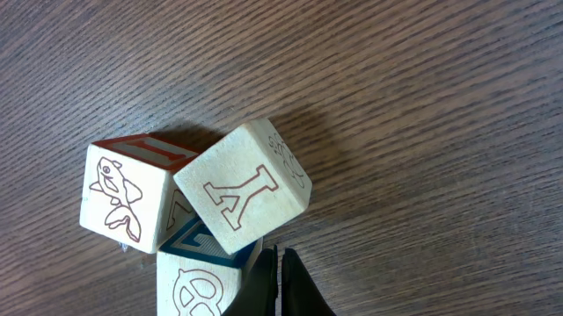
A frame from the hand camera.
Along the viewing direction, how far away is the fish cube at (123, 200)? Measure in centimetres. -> Approx. 9.1 centimetres.
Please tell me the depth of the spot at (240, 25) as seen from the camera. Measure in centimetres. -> Approx. 10.2 centimetres.
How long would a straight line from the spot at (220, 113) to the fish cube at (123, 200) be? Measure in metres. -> Approx. 0.045 metres.
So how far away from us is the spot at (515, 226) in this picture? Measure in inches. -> Approx. 3.9 inches.
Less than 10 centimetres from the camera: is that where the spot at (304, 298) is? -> Yes.
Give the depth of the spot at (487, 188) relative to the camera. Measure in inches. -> Approx. 3.8 inches.
